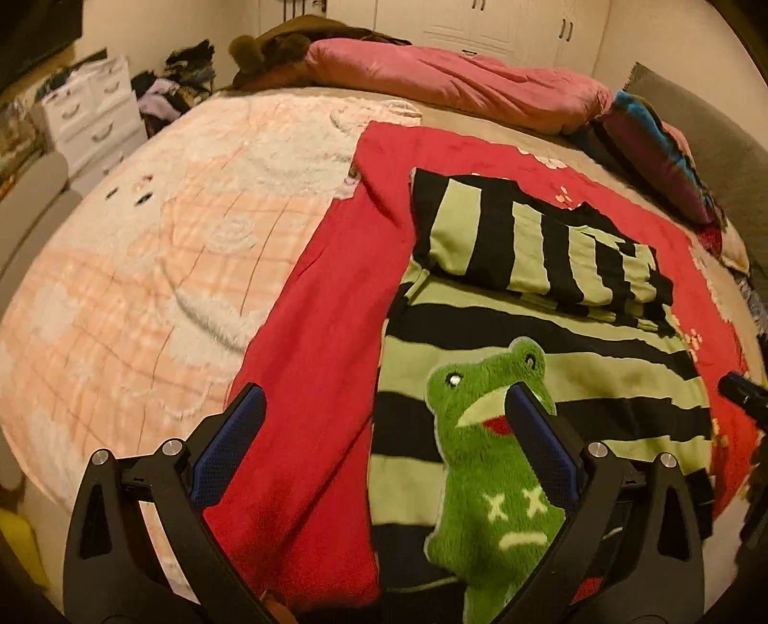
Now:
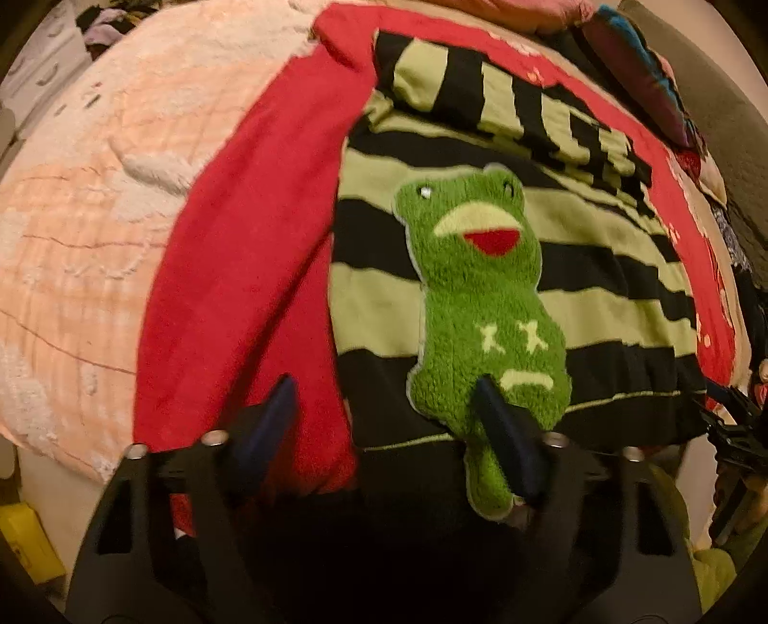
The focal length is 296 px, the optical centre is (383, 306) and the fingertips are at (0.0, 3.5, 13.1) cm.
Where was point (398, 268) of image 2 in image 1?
[425, 453]
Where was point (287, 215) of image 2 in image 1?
[331, 406]
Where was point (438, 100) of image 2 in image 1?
[470, 265]
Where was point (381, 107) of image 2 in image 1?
[418, 279]
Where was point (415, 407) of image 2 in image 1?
[429, 560]
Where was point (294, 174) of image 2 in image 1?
[337, 360]
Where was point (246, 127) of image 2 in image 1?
[293, 292]
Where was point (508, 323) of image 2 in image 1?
[514, 492]
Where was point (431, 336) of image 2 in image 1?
[447, 512]
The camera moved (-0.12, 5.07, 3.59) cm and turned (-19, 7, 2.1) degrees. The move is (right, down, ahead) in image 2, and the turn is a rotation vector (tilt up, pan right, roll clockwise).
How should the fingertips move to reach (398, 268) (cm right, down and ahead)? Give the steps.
Match in image 1: (425, 453)
Lens distortion: too large to triangulate
Estimated depth: about 14.9 cm
Right of the camera = (x - centre x) * depth / focal length = (398 - 383) * 14.9 / 296 = 0.8 cm
Down from the camera = (y - centre y) * depth / focal length = (268 - 306) * 14.9 / 296 = -1.9 cm
From the fingertips = (right, down, depth) - fingertips = (0.8, -1.9, 14.9) - (0.0, 3.5, 13.1) = (0.8, -5.4, 1.8) cm
Between the fingers? no
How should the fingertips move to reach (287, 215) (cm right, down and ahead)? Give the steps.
Match in image 1: (331, 406)
Lens distortion: too large to triangulate
Estimated depth: about 15.1 cm
Right of the camera: about -5.3 cm
Down from the camera: about -5.0 cm
From the fingertips = (right, down, depth) - fingertips = (-5.3, -5.0, 15.1) - (0.0, 3.5, 13.1) = (-5.3, -8.5, 2.0) cm
Between the fingers? no
